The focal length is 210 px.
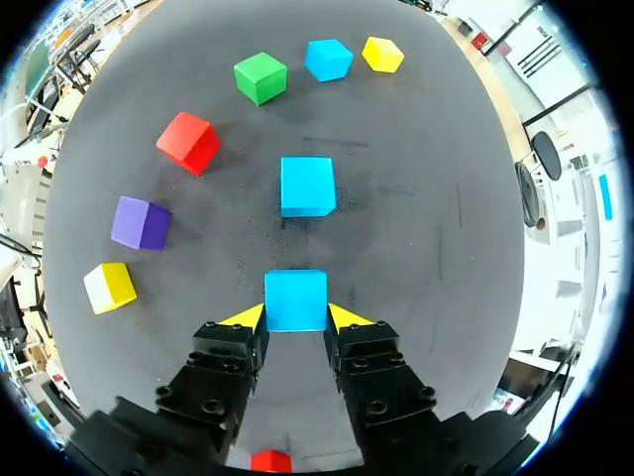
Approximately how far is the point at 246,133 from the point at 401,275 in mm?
161

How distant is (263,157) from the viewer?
143mm

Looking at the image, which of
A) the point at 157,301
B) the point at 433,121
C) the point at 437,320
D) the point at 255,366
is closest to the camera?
the point at 255,366

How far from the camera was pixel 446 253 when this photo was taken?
15.2 centimetres

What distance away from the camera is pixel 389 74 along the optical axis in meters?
0.167

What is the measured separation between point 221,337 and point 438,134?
238mm

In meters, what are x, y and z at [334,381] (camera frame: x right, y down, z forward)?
(0.025, 0.118, 0.131)

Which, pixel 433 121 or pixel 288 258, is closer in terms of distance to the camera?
pixel 288 258

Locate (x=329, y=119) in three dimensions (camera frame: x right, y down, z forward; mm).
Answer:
(21, -90, 152)

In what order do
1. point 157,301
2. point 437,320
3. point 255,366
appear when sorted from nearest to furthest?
point 255,366
point 157,301
point 437,320

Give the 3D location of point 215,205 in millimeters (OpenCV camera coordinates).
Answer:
(-61, -17, 136)

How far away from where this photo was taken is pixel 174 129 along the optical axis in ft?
0.354

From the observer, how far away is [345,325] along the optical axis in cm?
7.6

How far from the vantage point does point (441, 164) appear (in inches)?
6.33

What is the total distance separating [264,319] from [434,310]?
0.474 feet

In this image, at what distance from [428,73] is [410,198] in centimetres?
19.6

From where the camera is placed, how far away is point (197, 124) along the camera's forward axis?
0.361 ft

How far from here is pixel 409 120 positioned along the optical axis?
0.531 ft

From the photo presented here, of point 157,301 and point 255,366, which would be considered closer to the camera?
point 255,366

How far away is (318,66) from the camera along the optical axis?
142mm

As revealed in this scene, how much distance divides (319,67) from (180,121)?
0.403ft

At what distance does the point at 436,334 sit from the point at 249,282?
168mm

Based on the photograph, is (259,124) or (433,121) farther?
(433,121)
